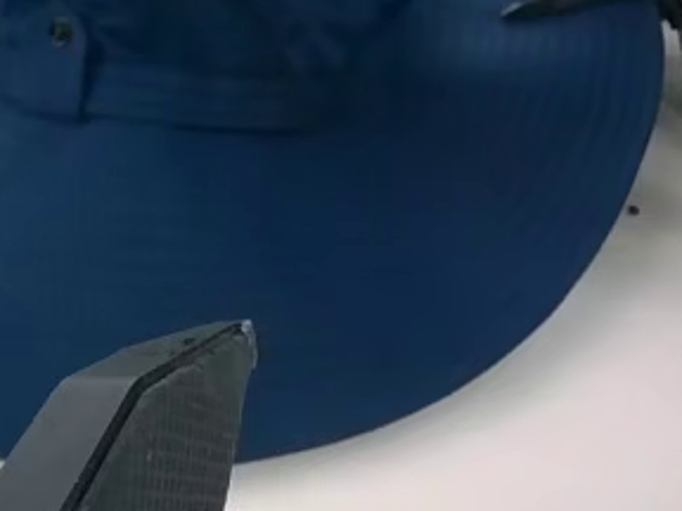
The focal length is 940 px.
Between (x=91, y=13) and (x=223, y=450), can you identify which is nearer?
(x=223, y=450)

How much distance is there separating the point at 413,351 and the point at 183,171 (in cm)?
9.7

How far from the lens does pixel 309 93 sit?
0.352 m

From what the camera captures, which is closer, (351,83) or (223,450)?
(223,450)

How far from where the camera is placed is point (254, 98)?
341mm

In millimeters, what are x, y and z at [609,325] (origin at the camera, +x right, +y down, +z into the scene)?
(99, 26, 333)

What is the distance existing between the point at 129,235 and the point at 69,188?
2.5 cm

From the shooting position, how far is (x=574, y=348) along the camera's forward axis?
324mm

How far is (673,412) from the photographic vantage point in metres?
0.314

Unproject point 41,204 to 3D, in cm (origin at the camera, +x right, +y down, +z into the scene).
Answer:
(-9.2, -1.6, 30.9)

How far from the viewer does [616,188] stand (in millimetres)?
365

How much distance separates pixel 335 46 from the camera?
0.357m

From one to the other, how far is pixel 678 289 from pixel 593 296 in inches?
1.56

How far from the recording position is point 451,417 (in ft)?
0.987

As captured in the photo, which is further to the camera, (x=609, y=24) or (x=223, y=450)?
(x=609, y=24)

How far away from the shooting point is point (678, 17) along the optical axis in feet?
1.244

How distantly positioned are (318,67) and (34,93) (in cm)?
9.7

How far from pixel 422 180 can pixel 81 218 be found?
119 mm

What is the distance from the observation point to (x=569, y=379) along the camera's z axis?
0.316m

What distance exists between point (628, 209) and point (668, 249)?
0.079 ft

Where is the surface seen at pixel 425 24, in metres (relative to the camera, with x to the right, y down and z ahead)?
(0.036, -0.099, 0.400)
